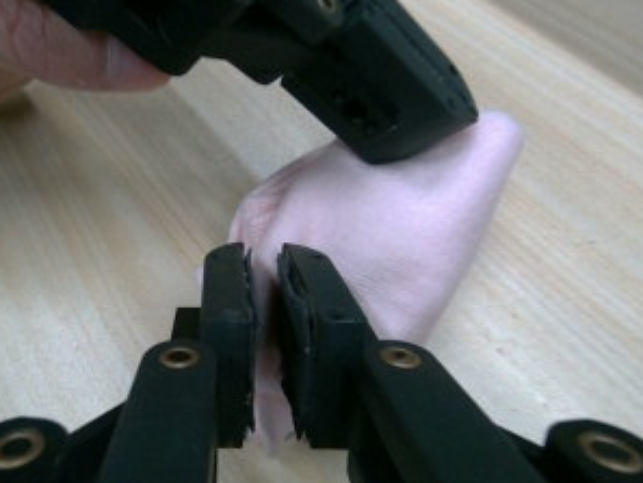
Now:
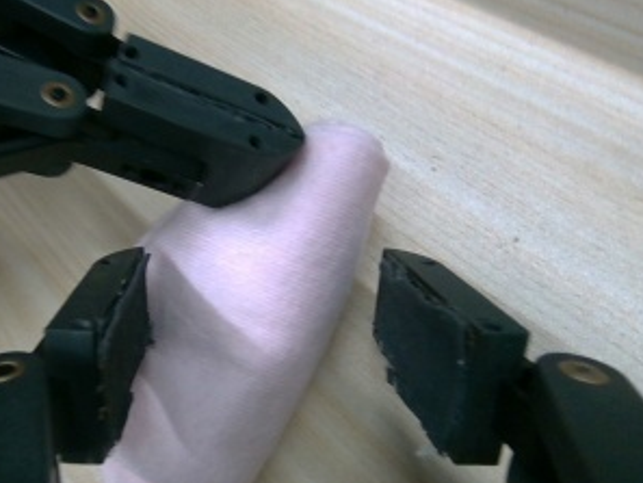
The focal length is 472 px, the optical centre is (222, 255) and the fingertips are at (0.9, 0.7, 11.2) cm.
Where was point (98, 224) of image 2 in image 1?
[197, 160]
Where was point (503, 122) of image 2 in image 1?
[587, 148]
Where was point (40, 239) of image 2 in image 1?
[134, 165]
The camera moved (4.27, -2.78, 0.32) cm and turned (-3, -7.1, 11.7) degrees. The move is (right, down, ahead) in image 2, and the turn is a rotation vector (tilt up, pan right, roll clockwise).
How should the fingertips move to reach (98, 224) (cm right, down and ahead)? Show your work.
Same point in image 1: (197, 160)
Lens distortion: small
Corrected for the turn = (197, 160) rotated by (3, 7.1, -11.7) degrees = (234, 135)
Parallax in x = 234 - 98 = 136 px
Pixels from centre = 234 - 222 = 12 px
Depth = (focal length × move right - pixels from centre × move ahead) / parallax = (472 × 4.27 - 12 × 0.32) / 136 = (2015.44 - 3.84) / 136 = 2011.6 / 136 = 14.8 cm
Right of the camera = (x - centre x) × depth / focal length = (98 - 222) × 14.8 / 472 = -3.9 cm
Down from the camera = (y - centre y) × depth / focal length = (224 - 255) × 14.8 / 472 = -1.0 cm
From the fingertips = (right, down, depth) - fingertips = (-3.9, -1.0, 14.8) - (0.9, 0.7, 11.2) = (-4.8, -1.7, 3.6) cm
Is that point where the fingertips would close? no
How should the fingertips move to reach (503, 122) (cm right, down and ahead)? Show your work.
Same point in image 1: (587, 148)
Lens distortion: small
Corrected for the turn = (587, 148) rotated by (3, 7.1, -11.7) degrees = (661, 20)
Parallax in x = 661 - 503 = 158 px
Pixels from centre = 661 - 222 = 439 px
Depth = (focal length × move right - pixels from centre × move ahead) / parallax = (472 × 4.27 - 439 × 0.32) / 158 = (2015.44 - 140.48) / 158 = 1874.96 / 158 = 11.9 cm
Right of the camera = (x - centre x) × depth / focal length = (503 - 222) × 11.9 / 472 = 7.1 cm
Down from the camera = (y - centre y) × depth / focal length = (122 - 255) × 11.9 / 472 = -3.4 cm
From the fingertips = (right, down, depth) - fingertips = (7.1, -3.4, 11.9) - (0.9, 0.7, 11.2) = (6.2, -4.1, 0.7) cm
Is that point where the fingertips would close? no
